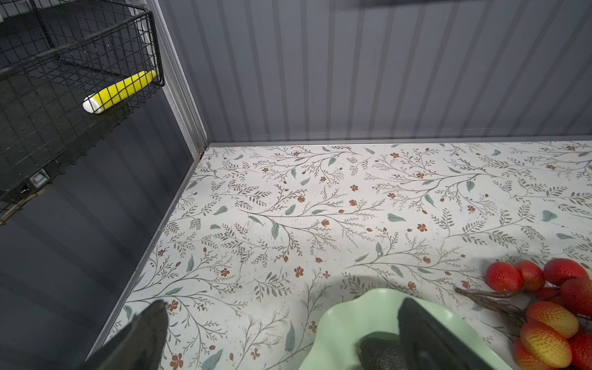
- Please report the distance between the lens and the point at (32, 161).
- 169 mm
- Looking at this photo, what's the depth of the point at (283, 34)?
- 495 mm
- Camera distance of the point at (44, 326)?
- 305 mm
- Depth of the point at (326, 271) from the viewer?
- 394 mm
